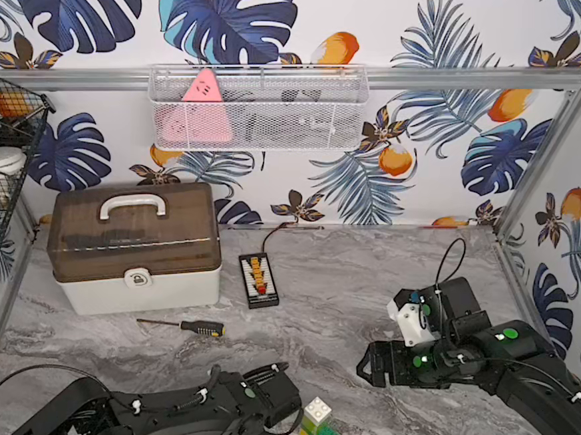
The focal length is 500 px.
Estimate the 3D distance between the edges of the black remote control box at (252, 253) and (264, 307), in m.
0.141
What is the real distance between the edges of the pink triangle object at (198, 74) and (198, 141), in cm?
11.8
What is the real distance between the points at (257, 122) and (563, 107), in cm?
61.5
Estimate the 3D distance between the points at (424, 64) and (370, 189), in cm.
30.8
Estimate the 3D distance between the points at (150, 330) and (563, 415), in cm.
75.2
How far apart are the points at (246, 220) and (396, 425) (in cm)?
60.3
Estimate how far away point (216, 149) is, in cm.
111.2
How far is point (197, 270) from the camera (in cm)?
96.7
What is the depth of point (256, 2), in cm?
85.6
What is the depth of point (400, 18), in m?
0.884
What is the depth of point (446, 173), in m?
1.137
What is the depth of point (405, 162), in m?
1.128
